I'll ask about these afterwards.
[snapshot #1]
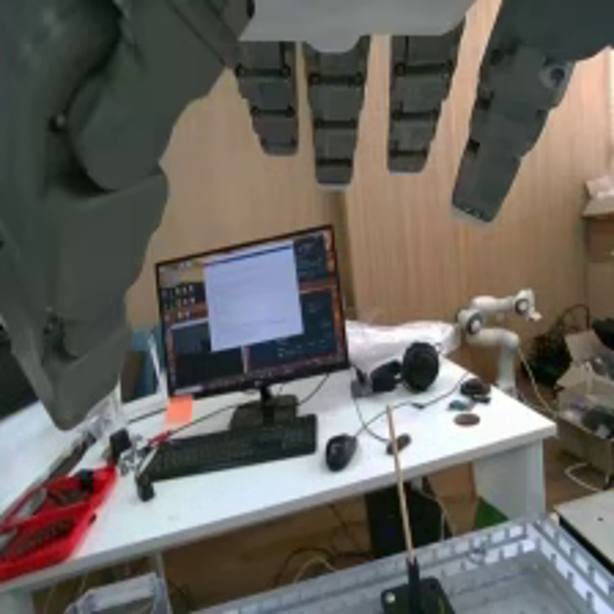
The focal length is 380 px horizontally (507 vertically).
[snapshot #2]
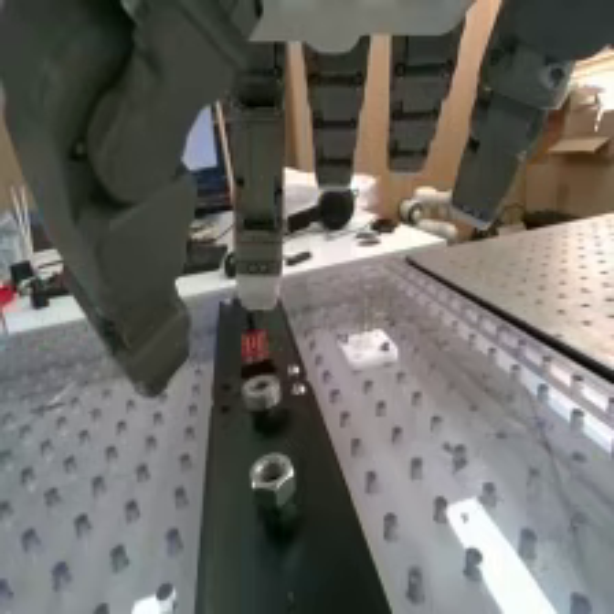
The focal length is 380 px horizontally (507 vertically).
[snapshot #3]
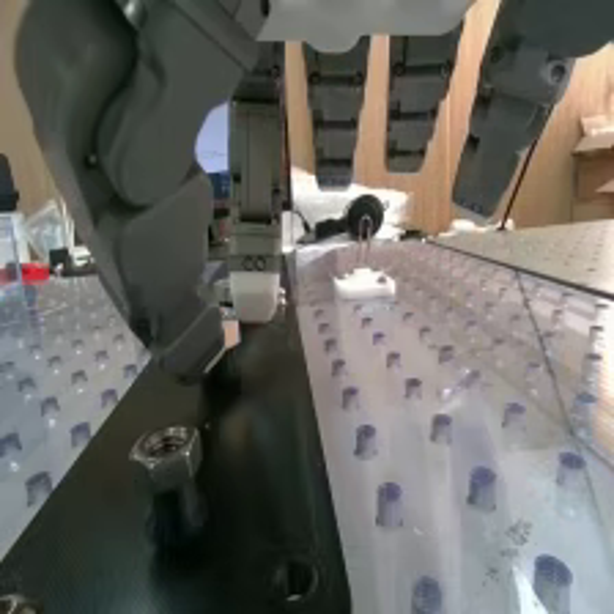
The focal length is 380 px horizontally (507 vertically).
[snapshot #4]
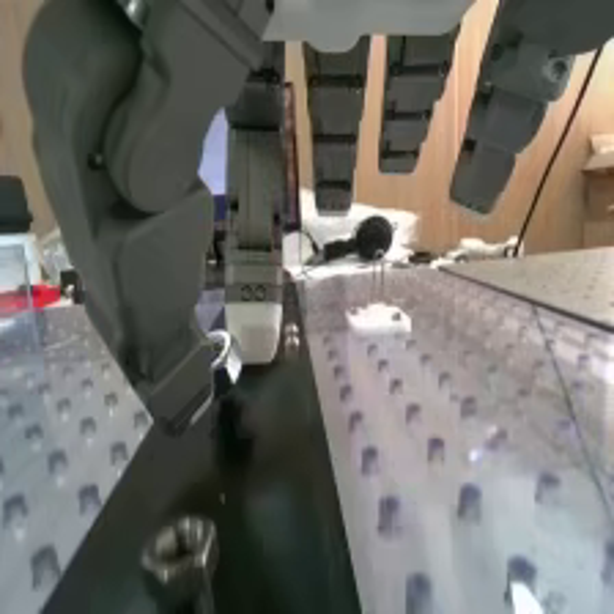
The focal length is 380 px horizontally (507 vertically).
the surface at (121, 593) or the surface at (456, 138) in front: the surface at (121, 593)
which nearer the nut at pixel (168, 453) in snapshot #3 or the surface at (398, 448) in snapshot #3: the nut at pixel (168, 453) in snapshot #3
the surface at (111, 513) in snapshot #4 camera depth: 109mm
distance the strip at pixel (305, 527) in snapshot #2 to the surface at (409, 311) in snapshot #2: 237mm
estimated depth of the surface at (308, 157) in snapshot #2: 2620mm
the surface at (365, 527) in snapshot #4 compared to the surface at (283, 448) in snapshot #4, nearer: the surface at (365, 527) in snapshot #4
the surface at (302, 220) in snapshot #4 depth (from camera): 1151mm
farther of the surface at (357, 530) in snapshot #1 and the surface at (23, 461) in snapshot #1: the surface at (357, 530) in snapshot #1
